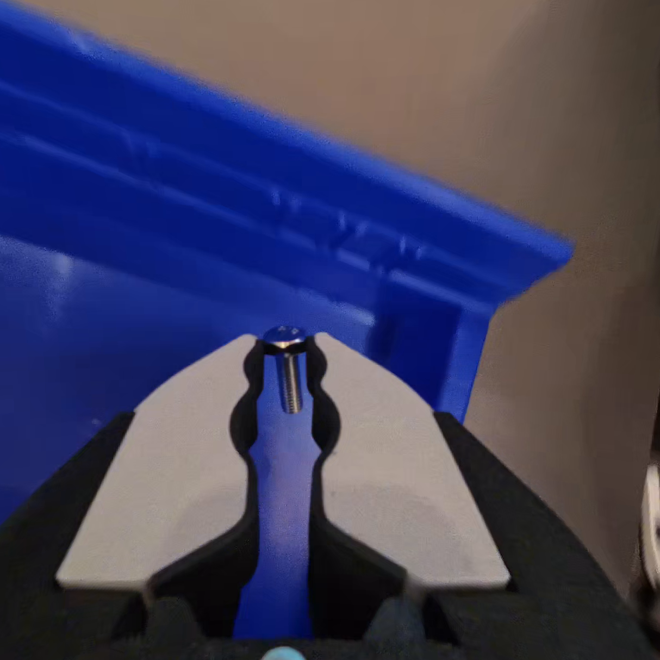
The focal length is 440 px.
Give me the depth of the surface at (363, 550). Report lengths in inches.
2.5
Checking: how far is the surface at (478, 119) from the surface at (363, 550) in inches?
10.3
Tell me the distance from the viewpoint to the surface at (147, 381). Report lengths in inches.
7.7
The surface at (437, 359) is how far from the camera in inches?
7.8
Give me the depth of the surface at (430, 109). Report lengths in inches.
10.1
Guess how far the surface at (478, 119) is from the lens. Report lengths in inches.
10.5
